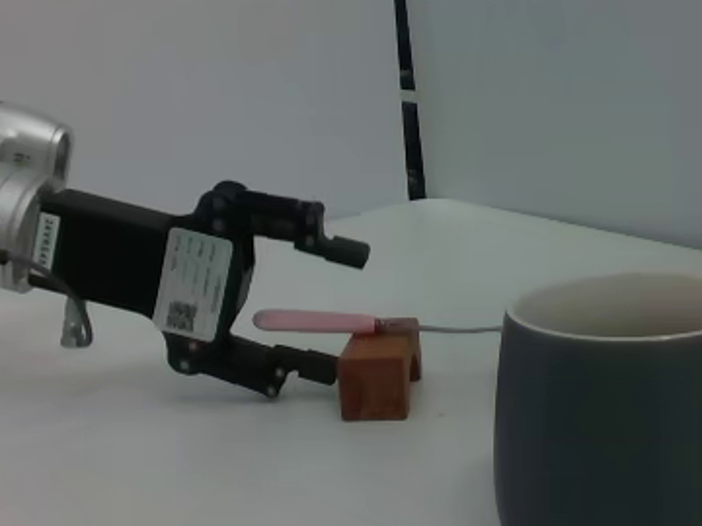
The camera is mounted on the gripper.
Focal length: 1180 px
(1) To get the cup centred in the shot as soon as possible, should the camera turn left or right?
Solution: right
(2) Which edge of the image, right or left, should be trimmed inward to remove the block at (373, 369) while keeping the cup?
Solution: left
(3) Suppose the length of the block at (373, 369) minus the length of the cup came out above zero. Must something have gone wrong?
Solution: yes
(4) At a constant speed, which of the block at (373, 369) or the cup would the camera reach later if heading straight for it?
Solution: the block
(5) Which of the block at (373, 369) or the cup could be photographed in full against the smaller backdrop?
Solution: the block
